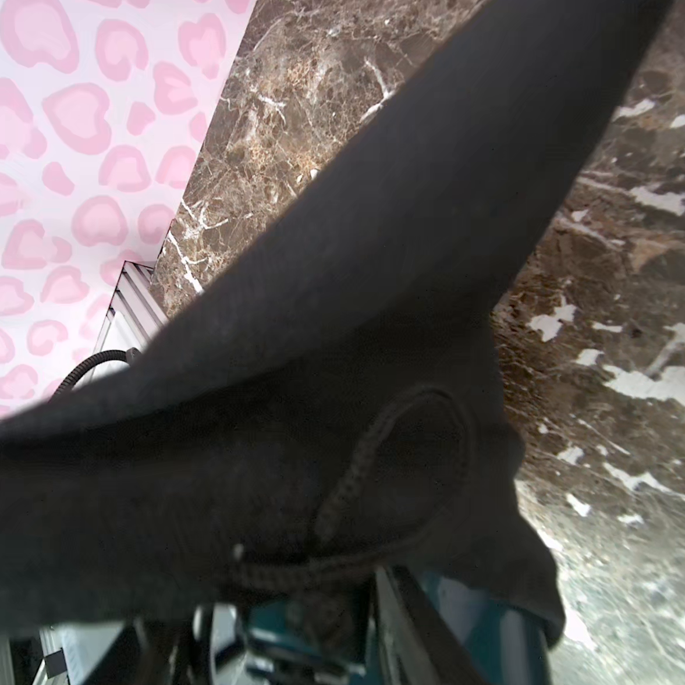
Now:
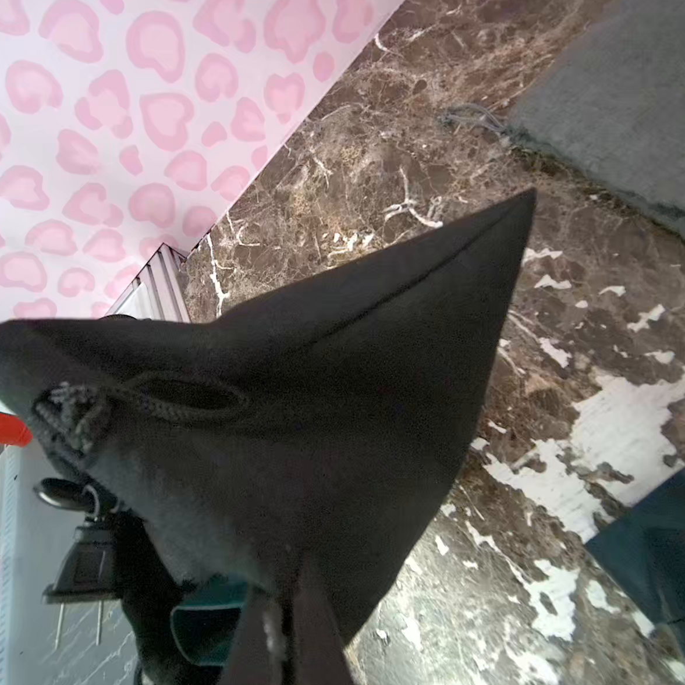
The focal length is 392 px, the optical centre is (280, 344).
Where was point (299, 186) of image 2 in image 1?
[252, 136]
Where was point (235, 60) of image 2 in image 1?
[135, 20]
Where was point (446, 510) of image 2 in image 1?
[569, 457]
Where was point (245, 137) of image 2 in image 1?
[175, 109]
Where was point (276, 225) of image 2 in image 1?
[239, 191]
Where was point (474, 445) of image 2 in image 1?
[580, 361]
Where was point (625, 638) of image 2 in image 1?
out of view
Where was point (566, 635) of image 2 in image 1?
out of view
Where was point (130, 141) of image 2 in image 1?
[48, 158]
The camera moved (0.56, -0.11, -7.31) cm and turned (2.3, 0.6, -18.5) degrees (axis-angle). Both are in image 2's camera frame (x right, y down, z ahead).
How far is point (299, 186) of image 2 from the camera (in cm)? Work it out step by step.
Same point in image 1: (252, 136)
Lens distortion: small, but non-square pixels can throw off triangulation
Depth ≈ 48.8 cm
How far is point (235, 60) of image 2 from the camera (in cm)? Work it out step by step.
Same point in image 1: (135, 20)
Lens distortion: small, but non-square pixels can throw off triangulation
Depth ≈ 52.8 cm
